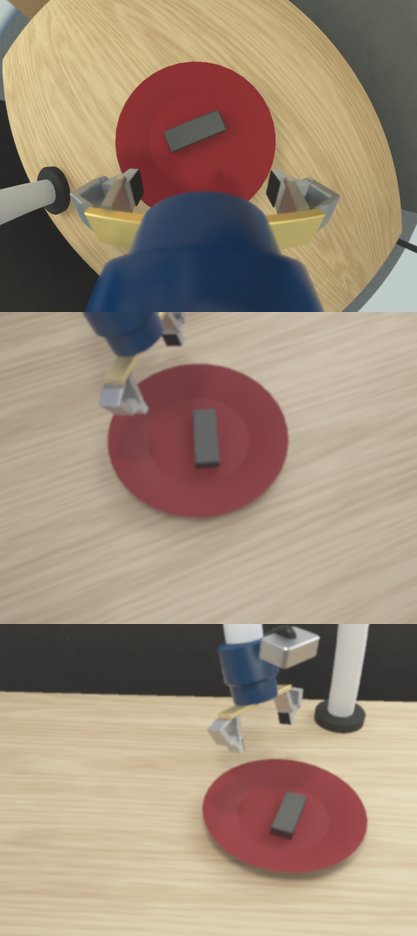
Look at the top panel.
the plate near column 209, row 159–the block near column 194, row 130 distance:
2 inches.
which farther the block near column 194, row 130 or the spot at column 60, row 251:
The spot at column 60, row 251.
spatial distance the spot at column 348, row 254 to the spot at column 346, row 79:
17 inches.
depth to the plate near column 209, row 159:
9 inches.
